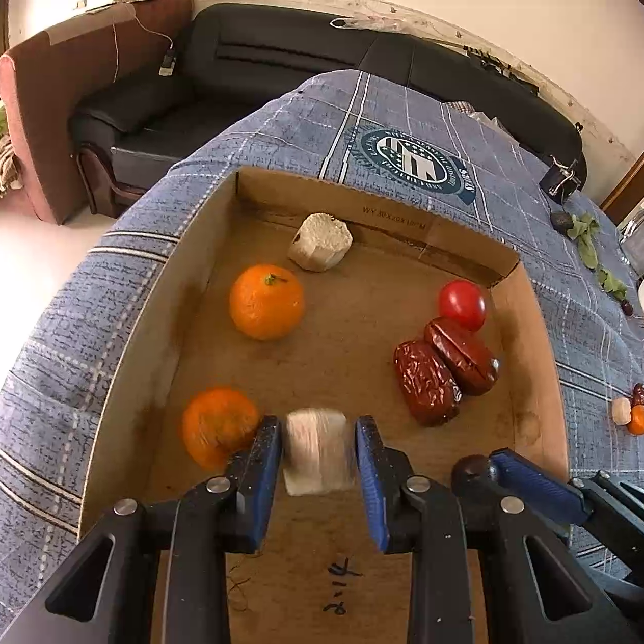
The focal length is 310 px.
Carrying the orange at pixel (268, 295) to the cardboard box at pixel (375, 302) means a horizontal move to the right in the frame.
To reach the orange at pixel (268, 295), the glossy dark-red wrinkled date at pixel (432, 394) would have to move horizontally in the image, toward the left.
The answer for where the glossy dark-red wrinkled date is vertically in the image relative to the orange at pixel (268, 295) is down.
